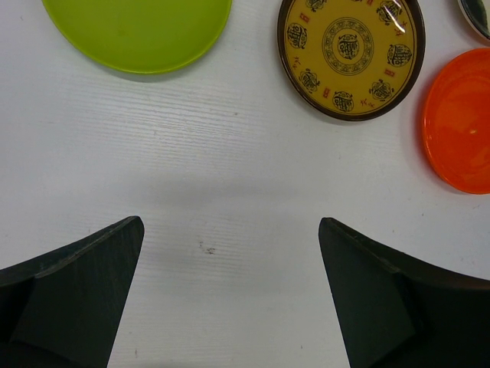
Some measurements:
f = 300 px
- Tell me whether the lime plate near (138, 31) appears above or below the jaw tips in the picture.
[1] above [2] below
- [1] above
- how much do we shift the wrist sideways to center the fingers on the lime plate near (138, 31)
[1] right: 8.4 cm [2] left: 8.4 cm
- [2] left: 8.4 cm
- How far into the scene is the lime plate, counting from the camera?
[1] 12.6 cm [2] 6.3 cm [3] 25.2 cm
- [3] 25.2 cm
